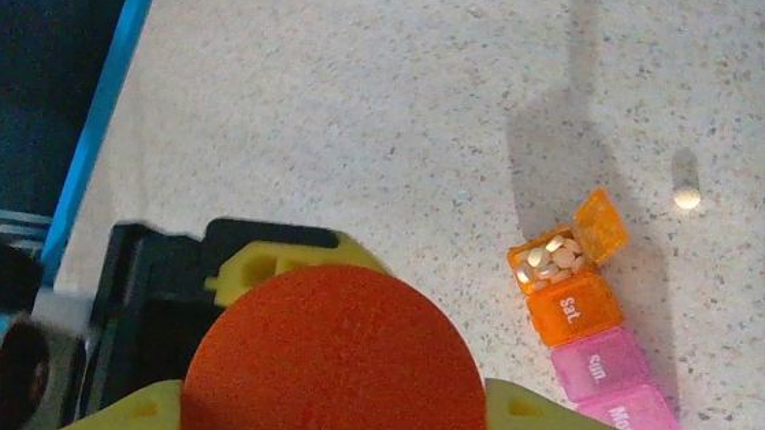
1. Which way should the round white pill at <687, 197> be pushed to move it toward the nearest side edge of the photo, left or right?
right
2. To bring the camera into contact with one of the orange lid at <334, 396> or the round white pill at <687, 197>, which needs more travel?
the round white pill
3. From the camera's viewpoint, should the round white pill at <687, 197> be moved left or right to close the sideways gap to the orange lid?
left
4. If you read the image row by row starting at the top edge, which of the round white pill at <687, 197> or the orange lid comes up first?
the round white pill
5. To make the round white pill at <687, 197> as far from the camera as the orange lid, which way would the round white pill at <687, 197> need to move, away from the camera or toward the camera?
toward the camera
